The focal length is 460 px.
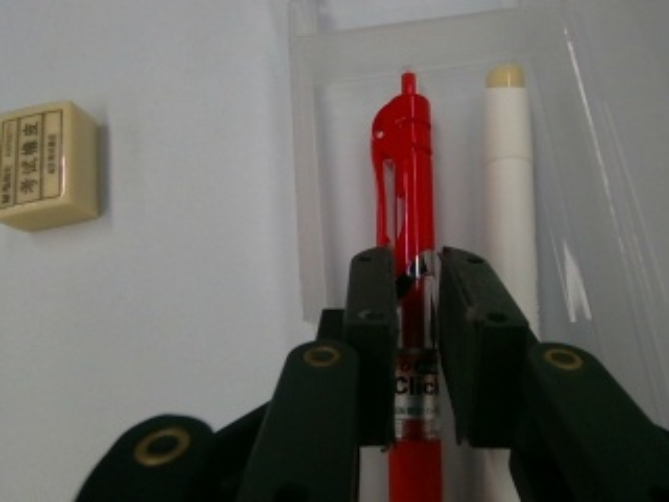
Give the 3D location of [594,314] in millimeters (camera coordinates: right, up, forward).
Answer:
(65, -16, 108)

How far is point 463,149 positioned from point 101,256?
0.349 feet

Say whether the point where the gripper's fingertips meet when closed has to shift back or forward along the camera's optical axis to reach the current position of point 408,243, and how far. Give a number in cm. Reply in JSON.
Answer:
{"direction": "back", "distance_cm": 2.0}

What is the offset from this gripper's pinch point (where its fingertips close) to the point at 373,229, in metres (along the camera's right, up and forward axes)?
(-0.007, 0.012, 0.012)

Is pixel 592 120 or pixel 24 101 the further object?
pixel 24 101

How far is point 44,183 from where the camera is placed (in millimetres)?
127

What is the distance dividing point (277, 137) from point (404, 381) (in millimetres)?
82

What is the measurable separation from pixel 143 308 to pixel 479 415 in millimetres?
94

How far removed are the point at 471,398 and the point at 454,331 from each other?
12mm

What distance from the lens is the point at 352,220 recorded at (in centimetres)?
12.5

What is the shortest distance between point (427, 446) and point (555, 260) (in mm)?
60

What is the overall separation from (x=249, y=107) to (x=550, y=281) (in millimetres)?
99

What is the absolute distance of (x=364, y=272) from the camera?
84mm

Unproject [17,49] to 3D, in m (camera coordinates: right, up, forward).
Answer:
(-0.105, 0.068, 0.160)

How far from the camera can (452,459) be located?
86 mm

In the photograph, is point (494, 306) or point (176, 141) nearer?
point (494, 306)

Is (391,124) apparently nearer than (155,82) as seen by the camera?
Yes

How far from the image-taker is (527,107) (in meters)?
0.114

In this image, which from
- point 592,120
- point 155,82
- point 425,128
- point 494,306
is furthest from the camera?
point 155,82

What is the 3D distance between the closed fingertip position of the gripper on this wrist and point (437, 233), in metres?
0.017

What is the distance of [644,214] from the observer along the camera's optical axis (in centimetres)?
11.3

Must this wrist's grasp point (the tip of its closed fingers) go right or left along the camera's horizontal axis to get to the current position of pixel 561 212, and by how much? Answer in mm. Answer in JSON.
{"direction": "right", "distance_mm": 43}

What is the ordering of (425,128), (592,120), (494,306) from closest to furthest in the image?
(494,306), (425,128), (592,120)

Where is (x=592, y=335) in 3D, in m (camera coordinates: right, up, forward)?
(0.063, -0.021, 0.107)

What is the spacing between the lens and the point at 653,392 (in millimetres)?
101

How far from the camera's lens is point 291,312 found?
0.120 m

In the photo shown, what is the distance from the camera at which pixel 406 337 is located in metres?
0.087
